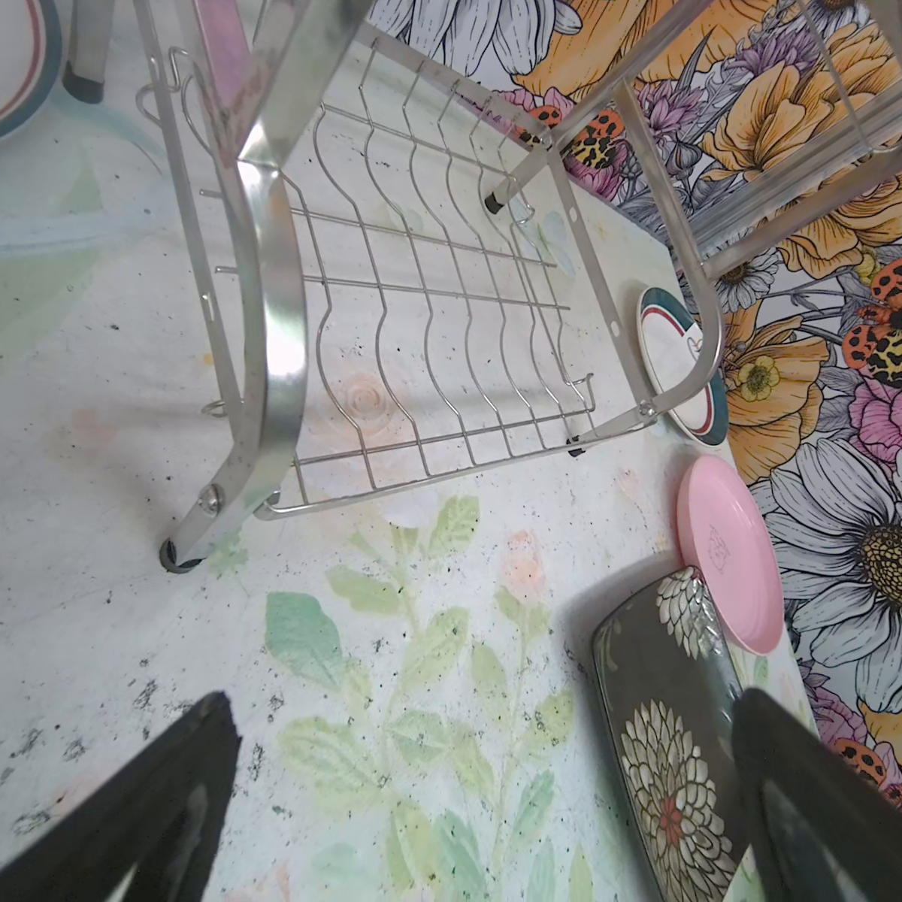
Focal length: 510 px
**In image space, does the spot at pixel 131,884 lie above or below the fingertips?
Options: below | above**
below

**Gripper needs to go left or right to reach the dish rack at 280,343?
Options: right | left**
left

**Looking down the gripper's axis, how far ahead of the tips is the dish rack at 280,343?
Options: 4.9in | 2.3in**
2.3in

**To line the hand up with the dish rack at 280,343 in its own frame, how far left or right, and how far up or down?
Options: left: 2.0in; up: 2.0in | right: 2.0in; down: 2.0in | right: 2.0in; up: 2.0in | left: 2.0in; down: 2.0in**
left: 2.0in; up: 2.0in

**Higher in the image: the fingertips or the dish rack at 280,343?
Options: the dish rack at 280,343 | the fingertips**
the dish rack at 280,343

